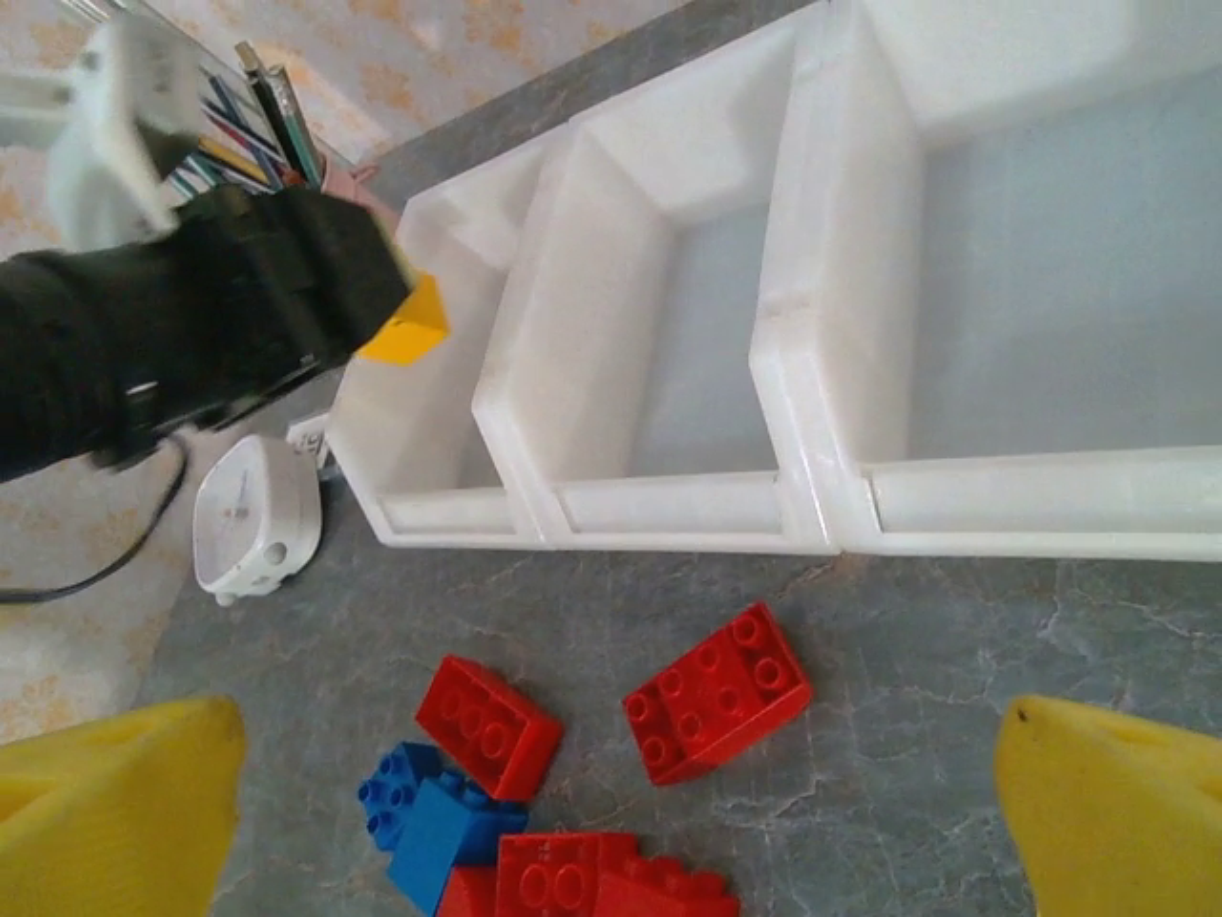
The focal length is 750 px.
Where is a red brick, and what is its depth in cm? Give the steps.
Pixel: (716, 694)
Edges: (639, 748), (791, 650)
Apparent size = √((791 - 639)² + (748 - 650)²) = 181 px
True size ≈ 6.1 cm
Distance = focal length × true size / apparent size = 750 × 6.1 / 181 = 25.3 cm
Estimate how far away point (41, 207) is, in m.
0.58
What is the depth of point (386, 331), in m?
0.31
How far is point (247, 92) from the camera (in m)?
0.40
